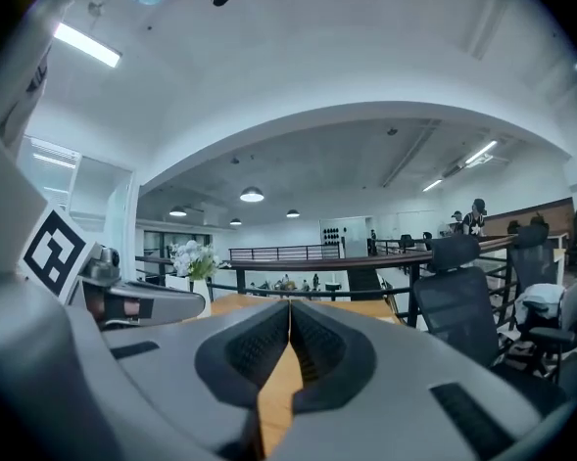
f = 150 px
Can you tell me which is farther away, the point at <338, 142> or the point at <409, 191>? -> The point at <409, 191>.
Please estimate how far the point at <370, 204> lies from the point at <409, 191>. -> About 6.6 feet.
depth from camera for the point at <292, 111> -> About 3.4 feet.
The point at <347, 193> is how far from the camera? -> About 19.9 feet.
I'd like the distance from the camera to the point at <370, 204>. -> About 19.1 feet.
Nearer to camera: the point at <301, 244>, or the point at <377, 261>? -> The point at <377, 261>.
